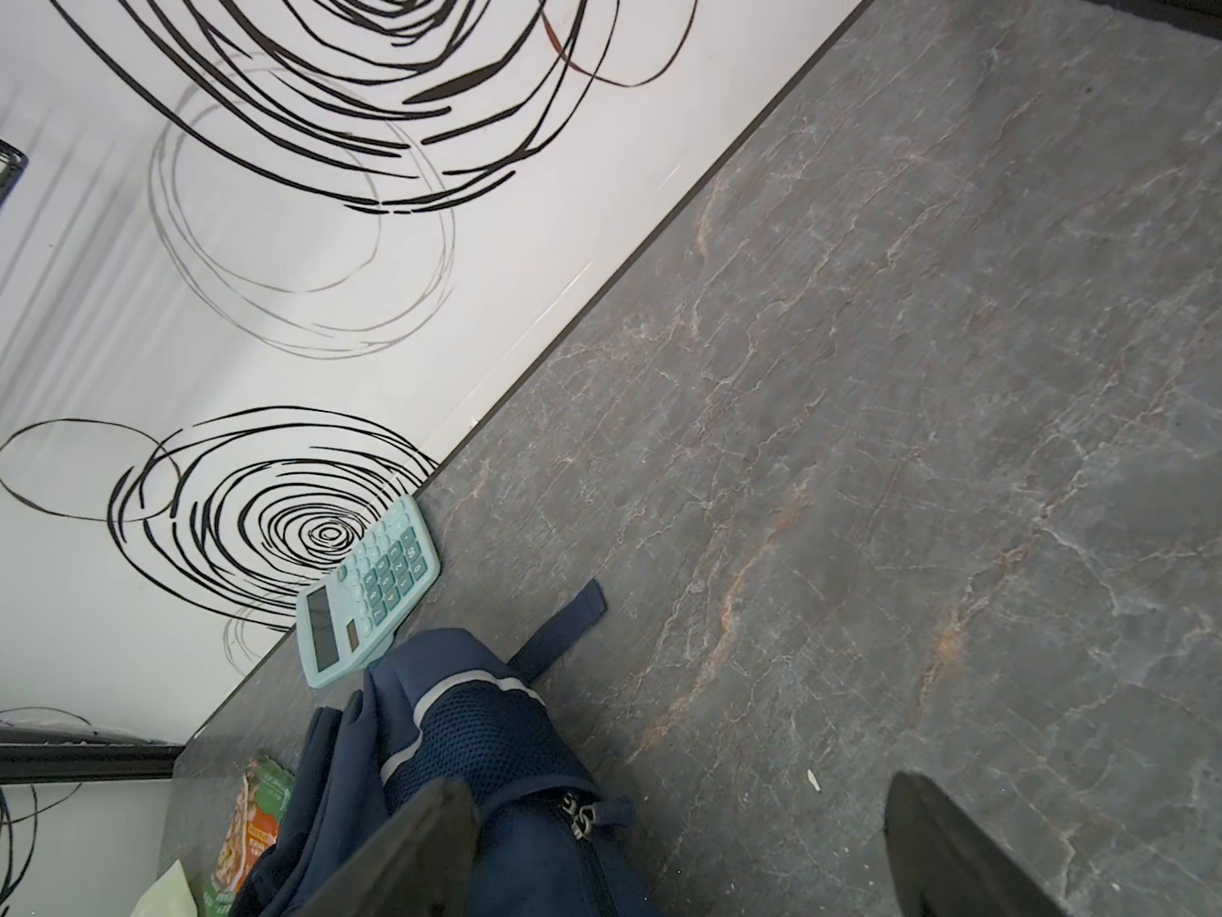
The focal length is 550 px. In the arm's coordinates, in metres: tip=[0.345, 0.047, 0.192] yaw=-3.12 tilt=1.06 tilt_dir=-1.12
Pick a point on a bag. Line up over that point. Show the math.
Bag: at (443, 713)
Going straight down, the gripper lands at: (935, 782)
Error right in the picture ~ -0.211 m
Error up in the picture ~ 0.033 m
Picture right, in the arm's axes = (cos(yaw), sin(yaw)) = (cos(-3.12), sin(-3.12)) = (-1.000, -0.022)
Picture up, in the arm's axes = (-sin(yaw), cos(yaw)) = (0.022, -1.000)
Move = error right * picture right + error up * picture up = -0.211 * (-1.000, -0.022) + 0.033 * (0.022, -1.000) = (0.212, -0.028) m
Target = tip + move = (0.345, 0.047) + (0.212, -0.028) = (0.557, 0.019) m
Distance to move = sqrt(0.212**2 + (-0.028)**2) = 0.214 m
Lined up to begin with (within 0.02 m)? 0.214 >= 0.02, so no
